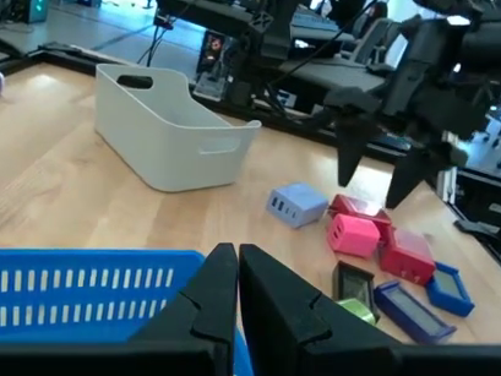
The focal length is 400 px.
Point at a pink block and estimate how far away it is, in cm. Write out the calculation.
Position in the image: (352, 232)
Edge pixels: (348, 254), (357, 218)
Size in the image = sqrt((357 - 348)^2 + (254 - 218)^2) = 37 px
Physical size ≈ 3.9 cm
Distance from the camera = focal length * physical size / size in the image = 400 * 3.9 / 37 = 42.2 cm
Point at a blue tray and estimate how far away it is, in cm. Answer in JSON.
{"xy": [15, 295], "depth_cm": 23.3}
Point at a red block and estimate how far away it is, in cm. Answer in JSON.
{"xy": [407, 257], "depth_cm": 40.0}
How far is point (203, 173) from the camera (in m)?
0.456
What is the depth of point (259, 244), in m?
0.398
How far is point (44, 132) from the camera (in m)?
0.485
